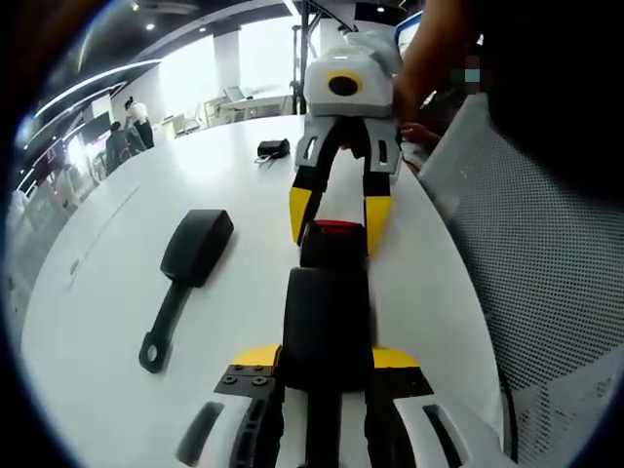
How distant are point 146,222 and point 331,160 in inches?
10.50

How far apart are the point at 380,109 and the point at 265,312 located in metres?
0.195

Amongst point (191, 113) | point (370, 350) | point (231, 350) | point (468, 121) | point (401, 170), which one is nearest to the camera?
point (370, 350)

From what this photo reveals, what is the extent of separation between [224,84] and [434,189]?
4840mm

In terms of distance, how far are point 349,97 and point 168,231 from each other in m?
0.244

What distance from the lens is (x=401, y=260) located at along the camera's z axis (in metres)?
0.169

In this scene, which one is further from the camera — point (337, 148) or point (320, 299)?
point (337, 148)

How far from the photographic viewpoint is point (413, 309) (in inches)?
5.43

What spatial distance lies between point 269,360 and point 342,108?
0.202 metres

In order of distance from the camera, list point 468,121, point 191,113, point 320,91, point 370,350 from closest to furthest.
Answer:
point 370,350 → point 320,91 → point 468,121 → point 191,113

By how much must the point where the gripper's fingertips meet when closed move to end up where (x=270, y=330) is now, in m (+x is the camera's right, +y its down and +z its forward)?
(-0.039, -0.003, 0.014)

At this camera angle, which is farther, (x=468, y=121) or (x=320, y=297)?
(x=468, y=121)

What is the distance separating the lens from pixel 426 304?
0.140 meters

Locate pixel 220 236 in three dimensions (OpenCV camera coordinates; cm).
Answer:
(-9.3, -1.1, 17.3)

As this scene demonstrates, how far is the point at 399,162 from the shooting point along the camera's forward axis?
0.537 ft

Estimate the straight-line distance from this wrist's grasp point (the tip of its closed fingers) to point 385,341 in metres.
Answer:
0.040

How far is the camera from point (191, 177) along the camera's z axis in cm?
29.0

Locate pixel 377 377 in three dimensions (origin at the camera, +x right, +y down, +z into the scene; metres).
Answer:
(0.023, 0.054, 0.072)

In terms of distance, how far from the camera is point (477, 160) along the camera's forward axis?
0.601 feet

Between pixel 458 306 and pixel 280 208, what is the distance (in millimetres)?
200

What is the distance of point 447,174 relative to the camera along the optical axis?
0.237 meters

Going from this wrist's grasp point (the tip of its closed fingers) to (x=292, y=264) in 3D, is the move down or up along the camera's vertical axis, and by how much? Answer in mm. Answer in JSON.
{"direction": "up", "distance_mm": 45}

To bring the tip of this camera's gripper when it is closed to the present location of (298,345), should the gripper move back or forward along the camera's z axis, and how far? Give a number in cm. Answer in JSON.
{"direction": "back", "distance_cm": 1.9}

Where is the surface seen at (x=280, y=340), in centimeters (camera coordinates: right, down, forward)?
(-2.7, 6.1, 12.4)

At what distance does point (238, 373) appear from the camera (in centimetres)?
7.2

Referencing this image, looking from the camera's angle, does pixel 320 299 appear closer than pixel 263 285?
Yes

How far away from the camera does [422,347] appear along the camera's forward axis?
117 mm
